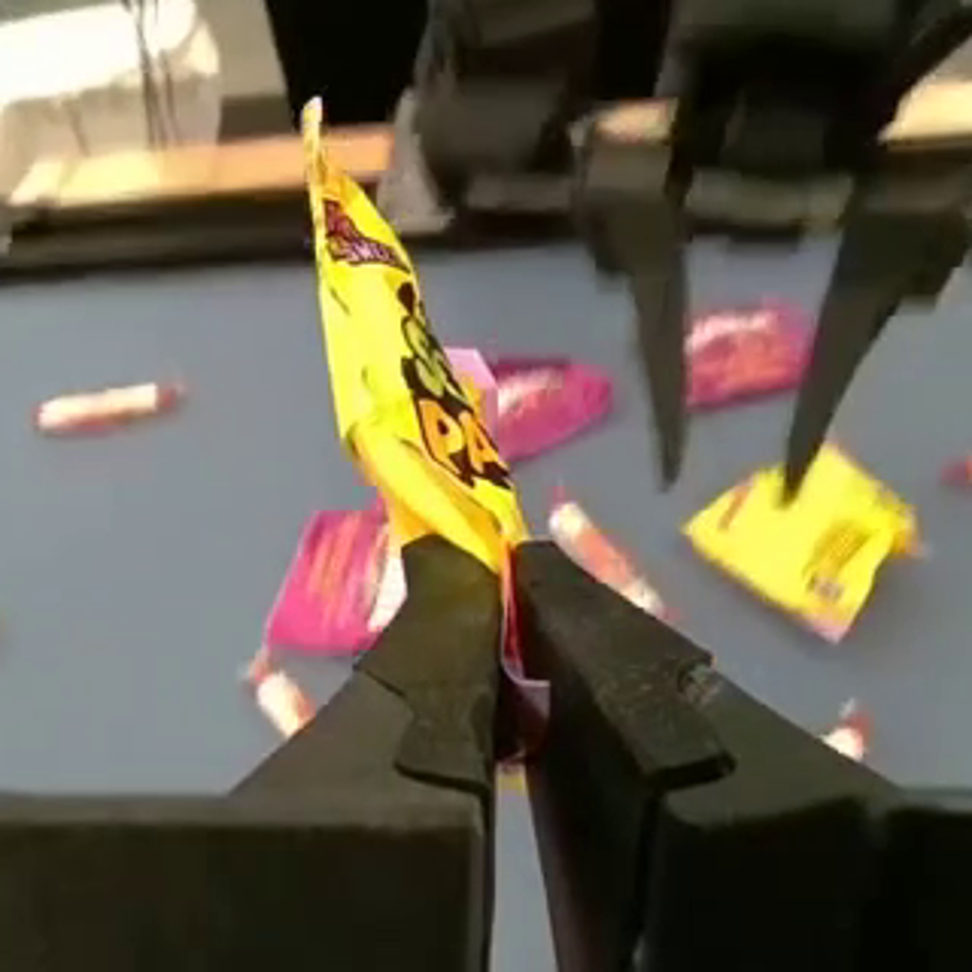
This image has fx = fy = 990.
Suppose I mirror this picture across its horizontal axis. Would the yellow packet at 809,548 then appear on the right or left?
right

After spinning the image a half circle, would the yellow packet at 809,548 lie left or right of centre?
left

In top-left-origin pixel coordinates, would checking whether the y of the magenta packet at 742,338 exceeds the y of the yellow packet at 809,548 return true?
no

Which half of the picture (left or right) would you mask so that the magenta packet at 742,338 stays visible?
left

